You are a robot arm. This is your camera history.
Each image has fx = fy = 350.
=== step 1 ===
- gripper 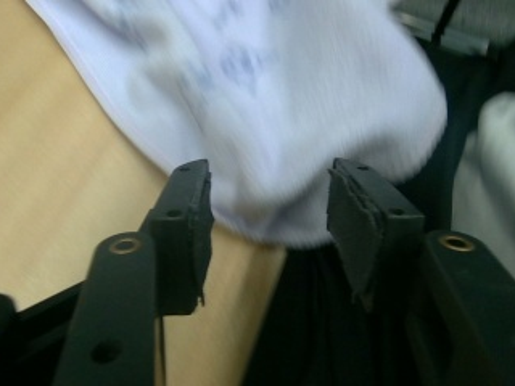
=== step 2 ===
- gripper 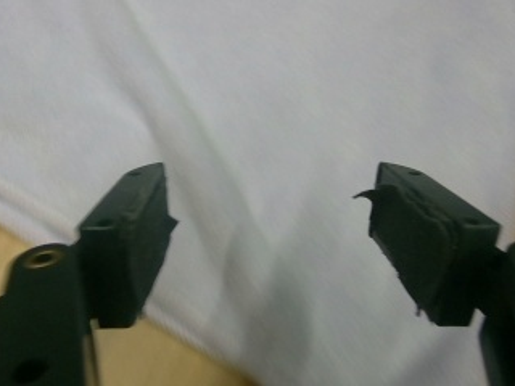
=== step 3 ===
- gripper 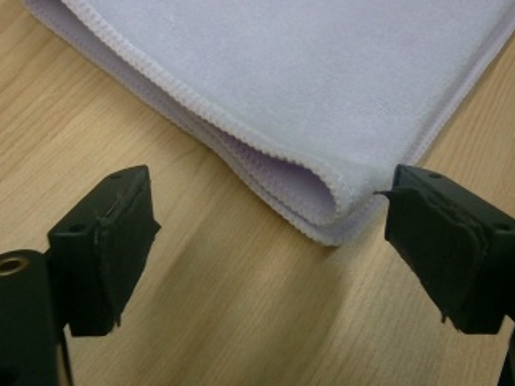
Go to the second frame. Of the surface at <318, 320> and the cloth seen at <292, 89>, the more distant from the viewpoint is the cloth seen at <292, 89>.
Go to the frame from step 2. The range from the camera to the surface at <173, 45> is 21.1 cm.
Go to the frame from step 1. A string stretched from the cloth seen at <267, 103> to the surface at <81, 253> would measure 9.8 cm.
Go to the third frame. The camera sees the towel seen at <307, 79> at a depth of 15.3 cm.
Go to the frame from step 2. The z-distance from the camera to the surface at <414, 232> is 8.5 cm.
